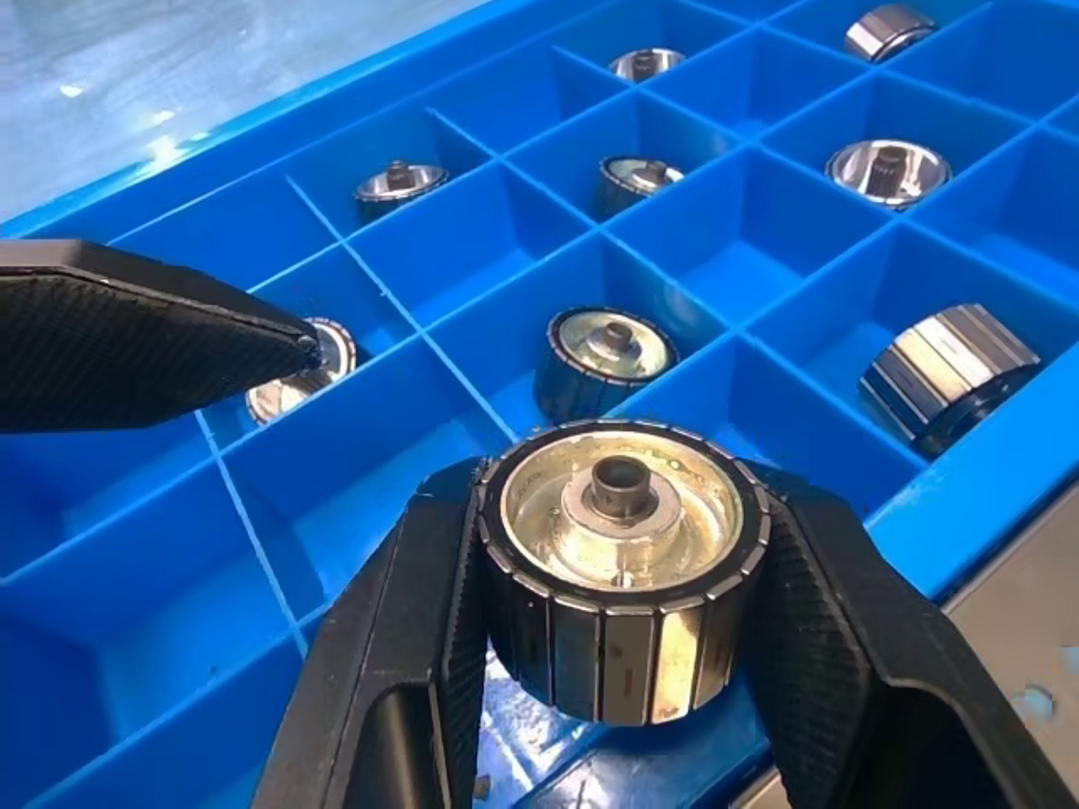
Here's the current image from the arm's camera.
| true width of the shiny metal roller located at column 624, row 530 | 2.9 cm |
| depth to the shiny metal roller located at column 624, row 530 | 7.6 cm |
